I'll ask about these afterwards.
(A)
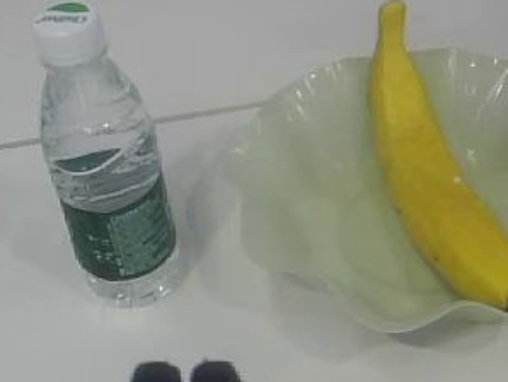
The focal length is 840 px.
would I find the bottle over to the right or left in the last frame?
left
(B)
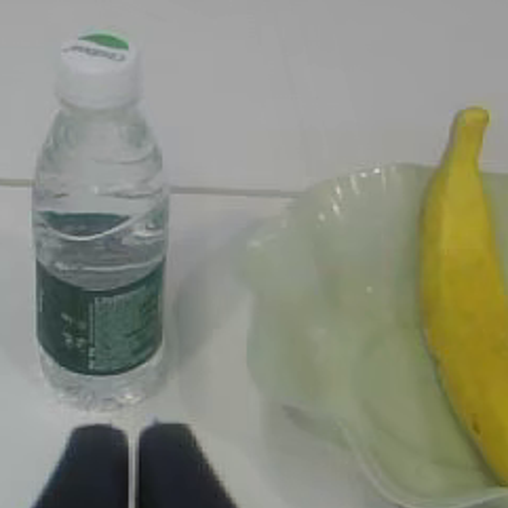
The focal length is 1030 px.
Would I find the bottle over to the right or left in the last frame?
left
